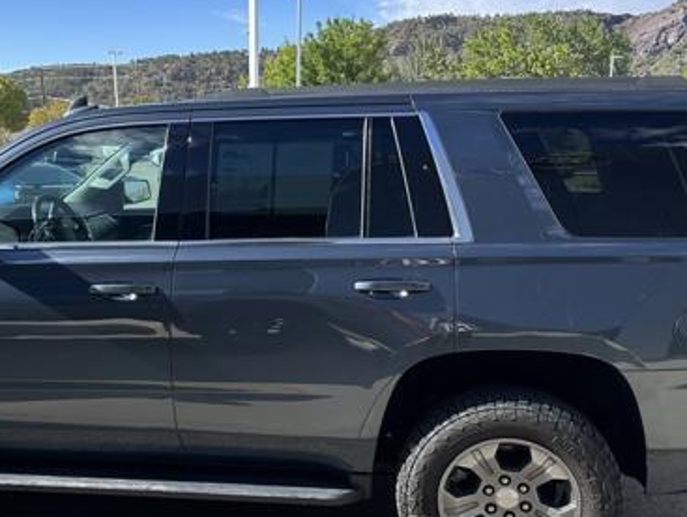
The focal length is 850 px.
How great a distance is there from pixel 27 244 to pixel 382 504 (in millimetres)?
2085

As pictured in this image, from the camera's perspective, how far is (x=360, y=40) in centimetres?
5085

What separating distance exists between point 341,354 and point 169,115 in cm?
118

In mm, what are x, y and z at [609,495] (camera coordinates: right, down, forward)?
(943, 848, 3115)

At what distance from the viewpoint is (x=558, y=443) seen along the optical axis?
309 centimetres

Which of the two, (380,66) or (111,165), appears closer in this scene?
(111,165)

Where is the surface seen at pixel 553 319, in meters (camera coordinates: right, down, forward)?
(0.72, 0.21, 3.05)

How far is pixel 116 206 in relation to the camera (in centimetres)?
336

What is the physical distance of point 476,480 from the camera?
3219 millimetres

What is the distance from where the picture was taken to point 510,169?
3.19 meters

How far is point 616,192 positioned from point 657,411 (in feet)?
2.57

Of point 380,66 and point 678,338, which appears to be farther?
point 380,66

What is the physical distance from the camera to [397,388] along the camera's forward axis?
127 inches

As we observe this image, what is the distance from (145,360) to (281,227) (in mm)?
724

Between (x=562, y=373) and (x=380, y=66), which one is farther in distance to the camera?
(x=380, y=66)

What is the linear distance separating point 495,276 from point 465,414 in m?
0.52

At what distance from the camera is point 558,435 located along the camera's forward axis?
3.09m

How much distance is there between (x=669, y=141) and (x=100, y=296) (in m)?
2.14

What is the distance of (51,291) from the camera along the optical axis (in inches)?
125

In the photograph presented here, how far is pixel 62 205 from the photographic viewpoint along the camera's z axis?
134 inches

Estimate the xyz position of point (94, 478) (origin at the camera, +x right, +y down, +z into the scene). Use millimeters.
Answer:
(-982, 868, 3247)
